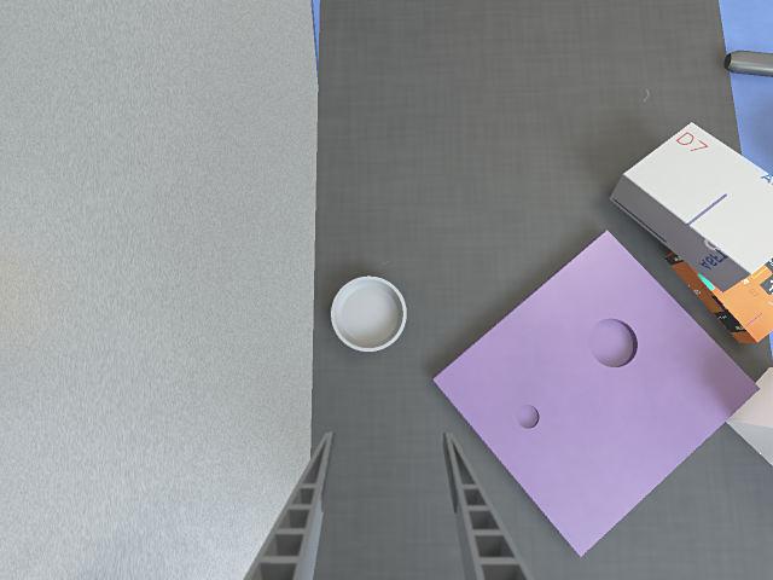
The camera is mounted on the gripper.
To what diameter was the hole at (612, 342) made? 3 centimetres
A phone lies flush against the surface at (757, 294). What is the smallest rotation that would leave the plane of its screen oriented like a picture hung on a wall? 90 degrees
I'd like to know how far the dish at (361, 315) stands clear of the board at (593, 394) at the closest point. 4 centimetres
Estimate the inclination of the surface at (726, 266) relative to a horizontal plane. 90 degrees
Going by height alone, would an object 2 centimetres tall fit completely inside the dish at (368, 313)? no
